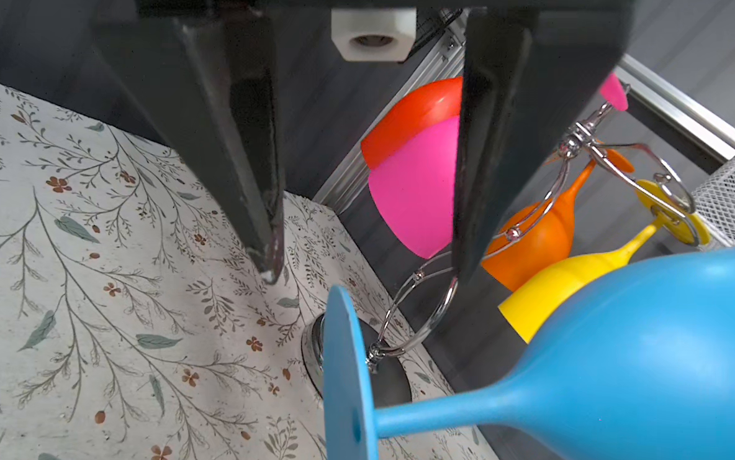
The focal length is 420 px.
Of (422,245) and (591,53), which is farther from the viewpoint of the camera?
(422,245)

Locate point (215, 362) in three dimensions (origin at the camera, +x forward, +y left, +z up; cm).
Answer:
(34.0, 12.5, -10.2)

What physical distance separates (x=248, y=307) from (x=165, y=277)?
83 mm

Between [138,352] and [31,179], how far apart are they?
168 millimetres

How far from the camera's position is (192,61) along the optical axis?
8.4 centimetres

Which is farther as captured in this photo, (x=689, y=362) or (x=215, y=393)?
(x=215, y=393)

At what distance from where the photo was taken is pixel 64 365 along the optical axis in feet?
0.845

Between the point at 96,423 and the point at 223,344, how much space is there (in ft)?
0.397

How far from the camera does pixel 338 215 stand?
2.770 ft

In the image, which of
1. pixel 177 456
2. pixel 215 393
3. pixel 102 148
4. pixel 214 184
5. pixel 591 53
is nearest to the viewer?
pixel 591 53

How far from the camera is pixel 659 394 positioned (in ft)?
0.352

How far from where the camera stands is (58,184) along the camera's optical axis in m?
0.363

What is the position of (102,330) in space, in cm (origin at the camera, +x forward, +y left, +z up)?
(29.3, 18.4, -6.6)

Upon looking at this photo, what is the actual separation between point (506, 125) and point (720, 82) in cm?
63.0

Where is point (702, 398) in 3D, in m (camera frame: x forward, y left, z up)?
(0.104, -0.087, -0.041)

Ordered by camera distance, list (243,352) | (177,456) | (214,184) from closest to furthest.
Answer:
(214,184) → (177,456) → (243,352)

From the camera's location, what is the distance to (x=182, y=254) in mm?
408

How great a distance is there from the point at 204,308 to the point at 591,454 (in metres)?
0.335

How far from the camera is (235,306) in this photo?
15.98 inches

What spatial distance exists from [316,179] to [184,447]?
571 mm

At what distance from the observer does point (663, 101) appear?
54.3 centimetres

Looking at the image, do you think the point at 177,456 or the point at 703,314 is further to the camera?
the point at 177,456

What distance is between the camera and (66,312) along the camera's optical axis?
28.3 centimetres
